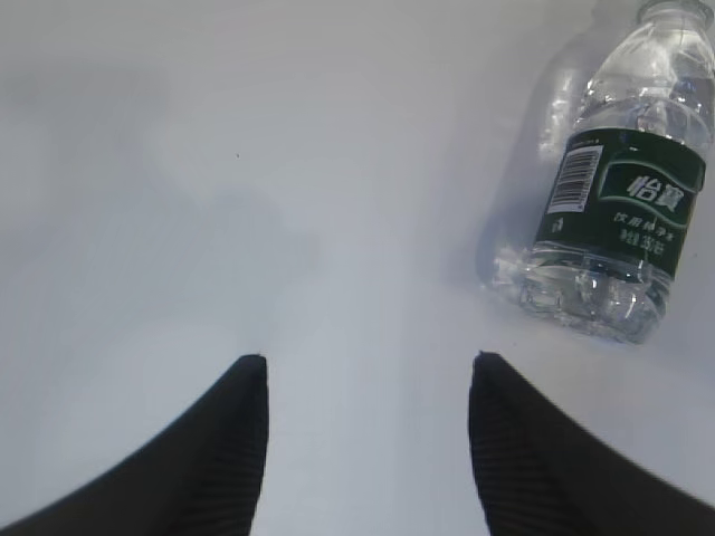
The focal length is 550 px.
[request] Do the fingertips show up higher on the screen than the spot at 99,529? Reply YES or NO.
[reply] YES.
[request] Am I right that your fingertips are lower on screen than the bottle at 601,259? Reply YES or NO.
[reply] YES.
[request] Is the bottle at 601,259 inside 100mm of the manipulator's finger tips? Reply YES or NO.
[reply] NO.
